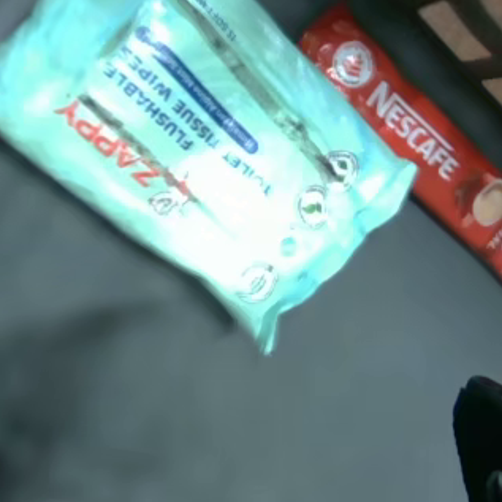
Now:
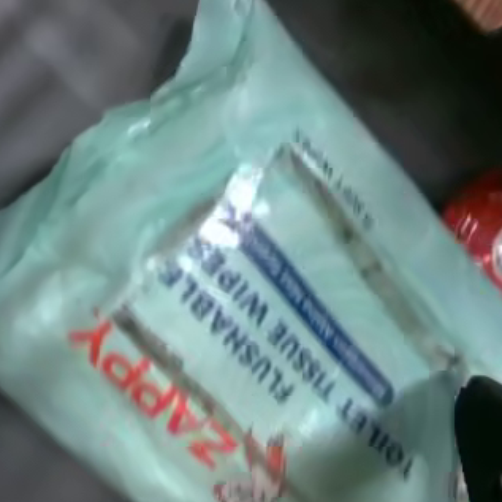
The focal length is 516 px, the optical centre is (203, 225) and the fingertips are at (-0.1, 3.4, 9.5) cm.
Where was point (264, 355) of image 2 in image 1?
[172, 120]
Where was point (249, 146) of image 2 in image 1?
out of view
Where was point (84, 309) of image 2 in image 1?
[61, 95]
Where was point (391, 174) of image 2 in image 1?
[248, 6]
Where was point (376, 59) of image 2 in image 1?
out of view
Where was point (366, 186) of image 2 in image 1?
[229, 12]
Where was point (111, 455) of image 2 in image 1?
[86, 180]
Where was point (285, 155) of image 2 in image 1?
out of view
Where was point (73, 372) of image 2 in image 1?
[59, 131]
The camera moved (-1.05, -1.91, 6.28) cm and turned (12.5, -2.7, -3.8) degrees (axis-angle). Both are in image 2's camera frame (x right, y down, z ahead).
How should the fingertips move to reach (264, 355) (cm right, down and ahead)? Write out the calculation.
In image 1: (172, 120)
Lens distortion: small
Without the rotation = (172, 120) rotated by (-12.5, 2.7, 3.8) degrees = (200, 233)
Disparity in y = 233 - 355 = -122 px
Pixels from centre = 233 - 225 = 8 px
Depth = (focal length * move down - pixels from centre * move ahead) / disparity = (516 * (-1.91) - 8 * 6.28) / (-122) = (-985.56 - 50.24) / (-122) = -1035.8 / (-122) = 8.5 cm
Right of the camera = (x - centre x) * depth / focal length = (264 - 203) * 8.5 / 516 = 1.0 cm
Down from the camera = (y - centre y) * depth / focal length = (355 - 225) * 8.5 / 516 = 2.1 cm
From the fingertips = (right, down, depth) - fingertips = (1.0, 2.1, 8.5) - (-0.1, 3.4, 9.5) = (1.1, -1.3, -1.0) cm
Between the fingers? maybe
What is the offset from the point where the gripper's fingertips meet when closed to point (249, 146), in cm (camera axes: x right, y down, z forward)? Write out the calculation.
In image 1: out of view, so can't triangulate
Depth by eye ≈ 9.3 cm
Right of the camera = (x - centre x) * depth / focal length = (249 - 203) * 9.3 / 516 = 0.8 cm
Down from the camera = (y - centre y) * depth / focal length = (146 - 225) * 9.3 / 516 = -1.4 cm
From the fingertips = (right, down, depth) - fingertips = (0.8, -1.4, 9.3) - (-0.1, 3.4, 9.5) = (0.9, -4.8, -0.2) cm
Between the fingers? no
